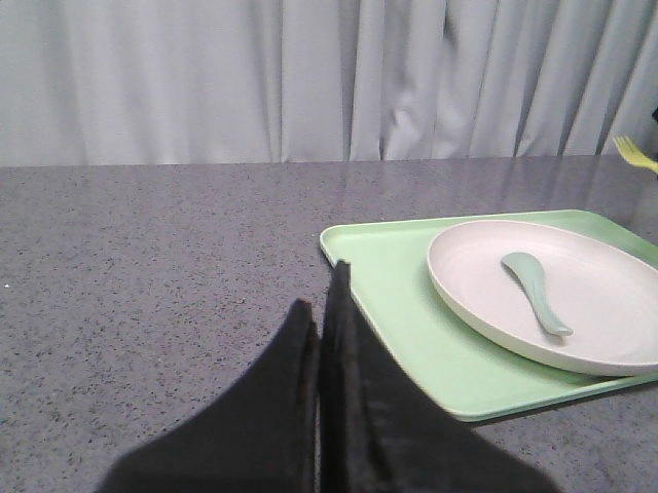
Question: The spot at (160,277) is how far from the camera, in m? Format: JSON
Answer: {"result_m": 0.446}

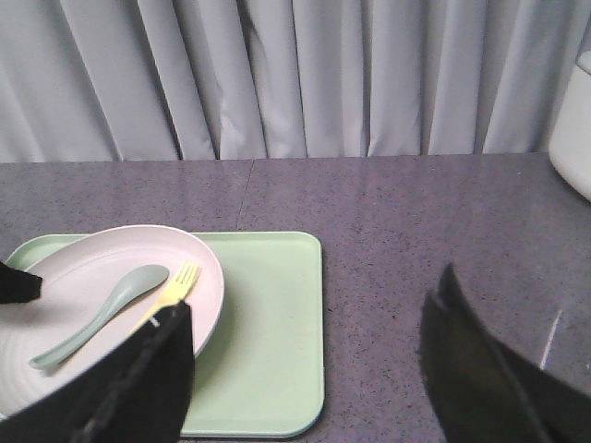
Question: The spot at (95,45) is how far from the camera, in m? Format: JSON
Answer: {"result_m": 0.675}

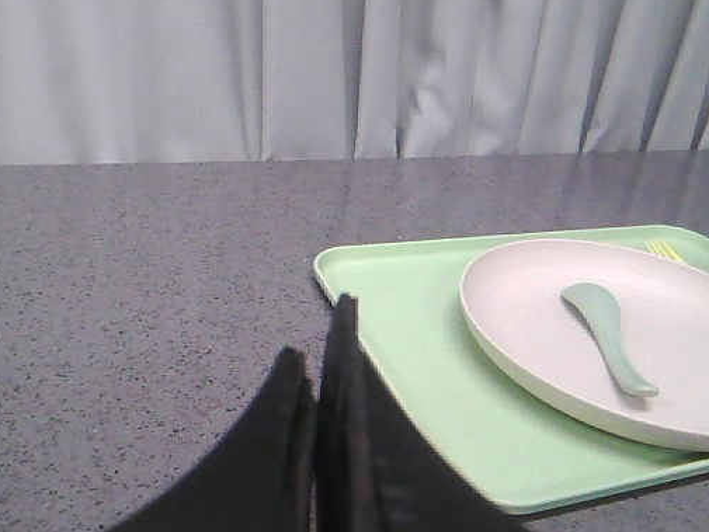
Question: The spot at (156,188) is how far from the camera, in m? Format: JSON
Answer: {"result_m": 0.640}

